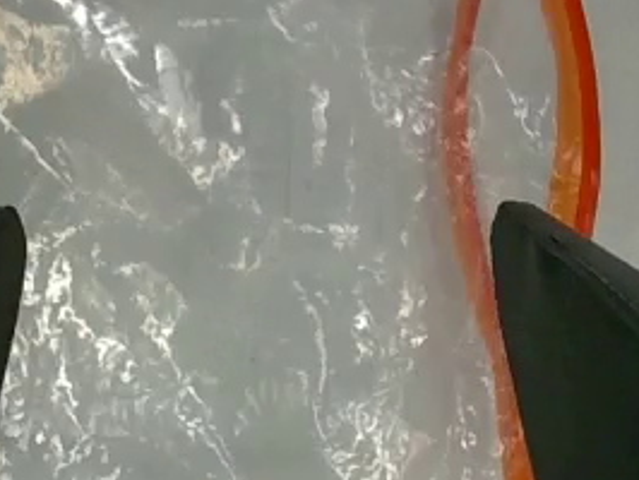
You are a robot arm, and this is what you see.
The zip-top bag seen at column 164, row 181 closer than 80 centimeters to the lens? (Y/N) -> Y
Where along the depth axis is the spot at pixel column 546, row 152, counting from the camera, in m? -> 0.332 meters, roughly.
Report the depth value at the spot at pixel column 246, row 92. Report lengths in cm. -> The camera is 33.8 centimeters from the spot at pixel column 246, row 92.
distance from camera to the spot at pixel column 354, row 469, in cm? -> Its depth is about 34.7 centimeters.
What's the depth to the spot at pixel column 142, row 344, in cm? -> About 34.9 centimeters from the camera.
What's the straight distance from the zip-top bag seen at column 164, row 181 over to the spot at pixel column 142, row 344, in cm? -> Just about 6.0 centimeters.
